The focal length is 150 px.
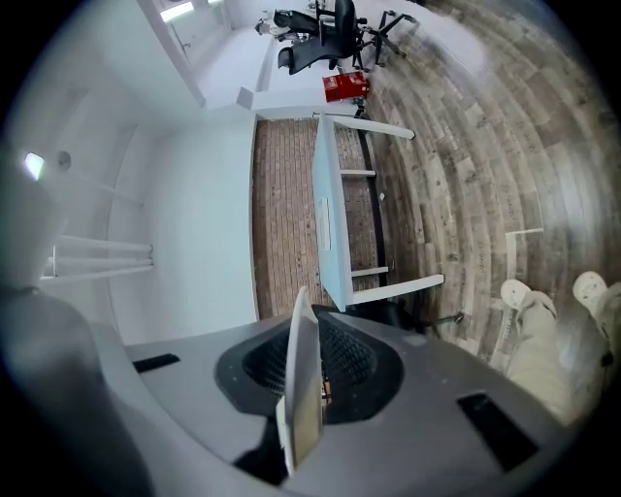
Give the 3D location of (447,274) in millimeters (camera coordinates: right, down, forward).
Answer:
(945, 194, 798)

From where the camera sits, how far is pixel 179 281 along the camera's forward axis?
135.7cm

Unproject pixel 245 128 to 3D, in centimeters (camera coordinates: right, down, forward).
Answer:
(-84.3, -150.0, 147.4)

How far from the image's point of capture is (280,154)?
1626 mm

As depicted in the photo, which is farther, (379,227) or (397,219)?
(379,227)

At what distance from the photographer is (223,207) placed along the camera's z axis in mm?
1424

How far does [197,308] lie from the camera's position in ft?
4.47

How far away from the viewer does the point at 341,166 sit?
1665 mm

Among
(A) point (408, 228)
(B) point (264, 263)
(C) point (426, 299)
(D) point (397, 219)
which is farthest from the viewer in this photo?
(B) point (264, 263)

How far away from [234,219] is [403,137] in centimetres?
185.2

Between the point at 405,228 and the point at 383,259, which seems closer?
the point at 405,228

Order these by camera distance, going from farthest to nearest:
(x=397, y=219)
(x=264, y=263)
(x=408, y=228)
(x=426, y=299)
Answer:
(x=264, y=263) → (x=397, y=219) → (x=408, y=228) → (x=426, y=299)

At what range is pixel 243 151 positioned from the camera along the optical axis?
1.46m

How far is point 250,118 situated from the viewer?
1.48 m

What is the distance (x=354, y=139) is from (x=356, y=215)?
3.579ft

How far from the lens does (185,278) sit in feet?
4.48

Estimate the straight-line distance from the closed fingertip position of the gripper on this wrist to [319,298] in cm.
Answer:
156.5

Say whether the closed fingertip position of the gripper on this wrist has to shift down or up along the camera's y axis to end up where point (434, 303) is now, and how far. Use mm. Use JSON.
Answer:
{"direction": "down", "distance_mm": 392}

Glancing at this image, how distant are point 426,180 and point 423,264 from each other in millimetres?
678

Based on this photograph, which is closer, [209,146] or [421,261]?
[421,261]

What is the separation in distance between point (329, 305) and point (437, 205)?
1400 mm

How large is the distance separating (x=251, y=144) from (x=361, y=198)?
147.6 cm

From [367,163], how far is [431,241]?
1.28 m

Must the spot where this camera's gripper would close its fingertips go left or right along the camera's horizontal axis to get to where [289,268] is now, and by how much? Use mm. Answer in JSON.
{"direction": "left", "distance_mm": 239}

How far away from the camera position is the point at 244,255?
1.42 metres

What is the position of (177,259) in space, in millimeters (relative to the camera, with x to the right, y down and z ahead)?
(-1597, 156, 1367)

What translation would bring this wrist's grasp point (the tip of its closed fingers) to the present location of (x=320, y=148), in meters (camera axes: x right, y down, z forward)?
(0.067, -0.757, 0.826)
